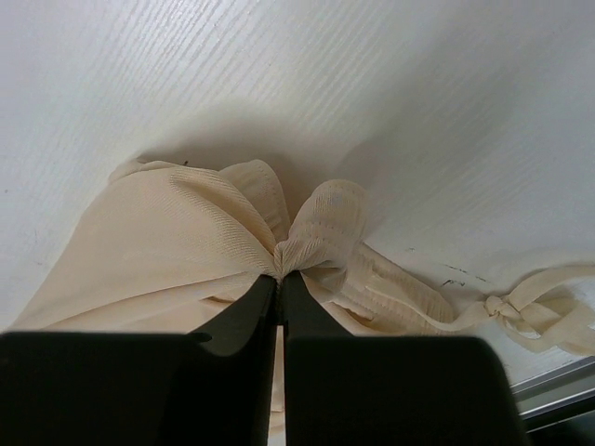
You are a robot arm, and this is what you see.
knotted drawstring in frame: Y
